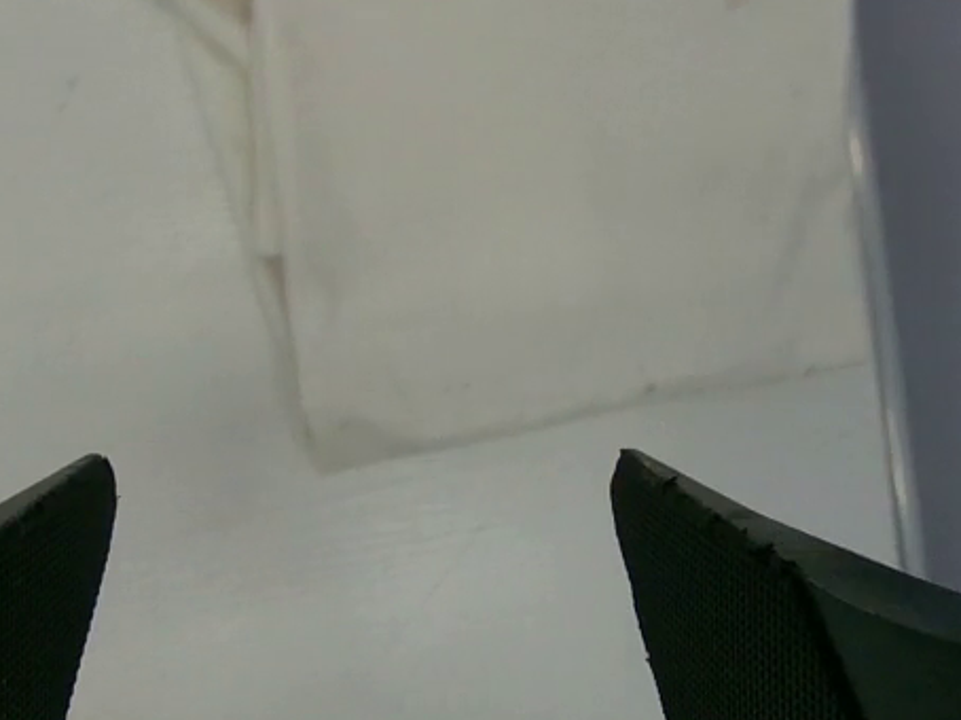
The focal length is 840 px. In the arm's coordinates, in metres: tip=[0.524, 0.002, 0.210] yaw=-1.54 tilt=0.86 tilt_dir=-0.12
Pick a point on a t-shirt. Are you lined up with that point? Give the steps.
T-shirt: at (545, 130)
Spot straight below the gripper: (286, 386)
Gap right in the picture ≈ 0.107 m
Gap up in the picture ≈ 0.107 m
Picture right, in the arm's axes = (cos(yaw), sin(yaw)) = (cos(-1.54), sin(-1.54)) = (0.031, -1.000)
Picture up, in the arm's axes = (-sin(yaw), cos(yaw)) = (1.000, 0.031)
Move = gap right × picture right + gap up × picture up = 0.107 × (0.031, -1.000) + 0.107 × (1.000, 0.031) = (0.110, -0.104) m
Goal = tip + move = (0.524, 0.002) + (0.110, -0.104) = (0.634, -0.102) m
Length of the move = √(0.110² + (-0.104)²) = 0.151 m
Lined up (within 0.02 m)? 0.151 ≥ 0.02, so no
